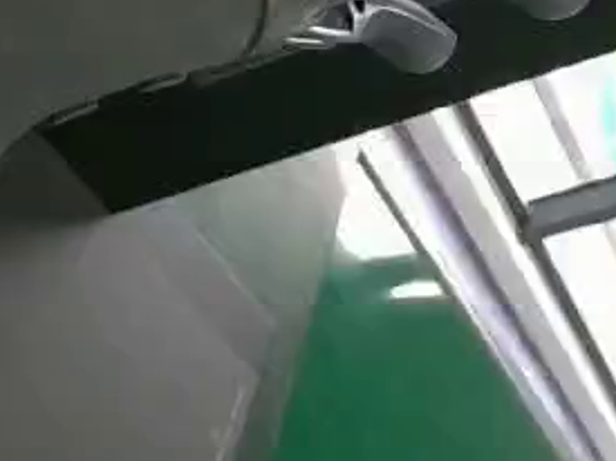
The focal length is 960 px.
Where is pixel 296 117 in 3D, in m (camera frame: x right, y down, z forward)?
(-0.003, -0.053, 0.469)

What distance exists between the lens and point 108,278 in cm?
53.0

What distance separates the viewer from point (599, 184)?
2886mm

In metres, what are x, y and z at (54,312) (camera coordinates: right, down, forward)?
(-0.113, 0.038, 0.494)

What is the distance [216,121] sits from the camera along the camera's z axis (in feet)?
1.58

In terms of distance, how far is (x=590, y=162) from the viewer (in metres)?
2.89

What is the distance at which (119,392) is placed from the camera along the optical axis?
51.4 cm

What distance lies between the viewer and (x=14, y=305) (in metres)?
0.47

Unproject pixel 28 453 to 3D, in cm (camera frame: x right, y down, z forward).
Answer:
(-11.5, 9.6, 45.4)

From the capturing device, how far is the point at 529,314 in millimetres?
3160

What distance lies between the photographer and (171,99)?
1.569 feet

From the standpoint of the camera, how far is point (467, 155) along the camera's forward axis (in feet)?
9.62
